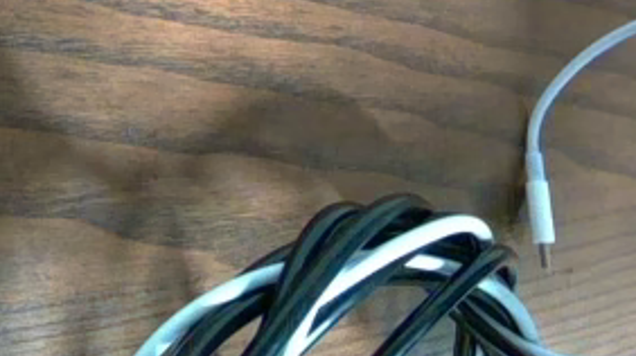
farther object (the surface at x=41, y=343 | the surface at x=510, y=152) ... The surface at x=510, y=152
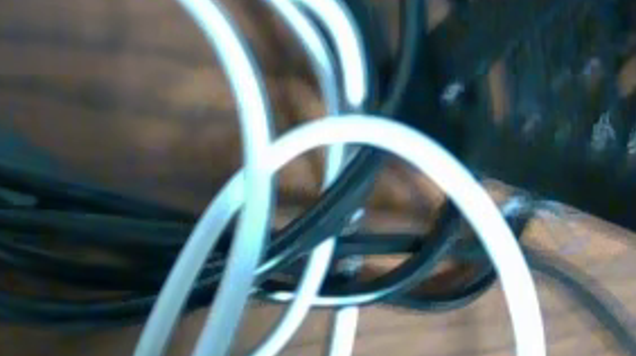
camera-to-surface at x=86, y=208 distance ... 11.5 cm
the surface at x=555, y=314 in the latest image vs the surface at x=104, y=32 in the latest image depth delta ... 4.4 cm
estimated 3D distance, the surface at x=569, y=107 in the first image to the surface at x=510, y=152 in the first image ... 3.0 cm
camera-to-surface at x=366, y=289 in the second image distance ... 14.4 cm
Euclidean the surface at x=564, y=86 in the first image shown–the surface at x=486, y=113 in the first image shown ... 3.7 cm
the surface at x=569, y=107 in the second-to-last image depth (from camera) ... 23.0 cm
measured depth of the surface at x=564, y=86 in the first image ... 22.8 cm
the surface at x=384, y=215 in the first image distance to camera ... 12.7 cm
